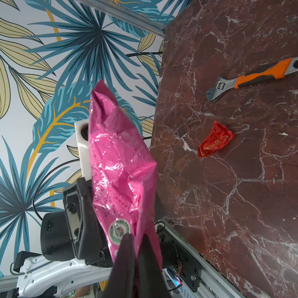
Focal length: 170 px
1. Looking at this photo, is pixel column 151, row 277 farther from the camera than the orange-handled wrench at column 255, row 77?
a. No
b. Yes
a.
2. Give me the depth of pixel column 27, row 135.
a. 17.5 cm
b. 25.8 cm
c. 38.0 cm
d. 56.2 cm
d.
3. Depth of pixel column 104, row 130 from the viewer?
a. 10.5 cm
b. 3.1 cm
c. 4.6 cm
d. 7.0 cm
a.
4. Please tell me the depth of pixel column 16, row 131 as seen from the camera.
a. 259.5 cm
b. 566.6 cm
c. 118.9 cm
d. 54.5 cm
d.
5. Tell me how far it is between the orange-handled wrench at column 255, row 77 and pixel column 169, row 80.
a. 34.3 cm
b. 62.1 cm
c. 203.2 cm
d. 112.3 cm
a.
